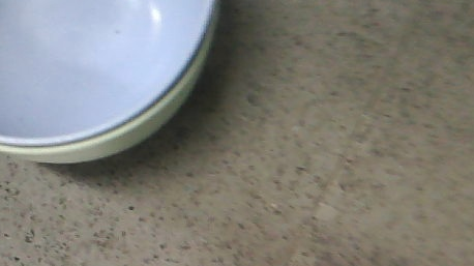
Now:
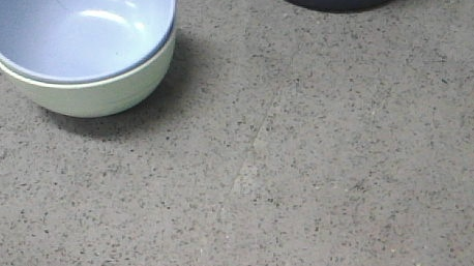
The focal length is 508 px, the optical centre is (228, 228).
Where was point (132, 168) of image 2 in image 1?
[130, 240]
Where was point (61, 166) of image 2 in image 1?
[26, 227]
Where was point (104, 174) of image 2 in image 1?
[87, 248]
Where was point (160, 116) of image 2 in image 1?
[179, 145]
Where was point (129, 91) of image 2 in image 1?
[124, 140]
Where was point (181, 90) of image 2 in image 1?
[215, 95]
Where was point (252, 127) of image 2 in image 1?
[318, 182]
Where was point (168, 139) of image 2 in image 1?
[187, 191]
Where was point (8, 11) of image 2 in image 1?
out of view
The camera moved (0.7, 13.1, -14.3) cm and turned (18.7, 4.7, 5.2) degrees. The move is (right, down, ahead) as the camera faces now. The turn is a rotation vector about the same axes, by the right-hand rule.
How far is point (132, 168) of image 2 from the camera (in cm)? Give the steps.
In image 1: (130, 240)
Lens distortion: small
Corrected for the turn = (130, 240) rotated by (-18.7, -4.7, -5.2) degrees = (87, 427)
Parallax in y = 427 - 168 = 259 px
Pixels from centre = 427 - 228 = 199 px
Depth = (focal length * move down - pixels from centre * move ahead) / parallax = (508 * 13.1 - 199 * (-14.3)) / 259 = (6654.8 - (-2845.7)) / 259 = 9500.5 / 259 = 36.7 cm
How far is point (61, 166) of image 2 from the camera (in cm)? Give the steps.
In image 1: (26, 227)
Lens distortion: small
Corrected for the turn = (26, 227) rotated by (-18.7, -4.7, -5.2) degrees = (-30, 425)
Parallax in y = 425 - 166 = 259 px
Pixels from centre = 425 - 228 = 197 px
Depth = (focal length * move down - pixels from centre * move ahead) / parallax = (508 * 13.1 - 197 * (-14.3)) / 259 = (6654.8 - (-2817.1)) / 259 = 9471.9 / 259 = 36.6 cm
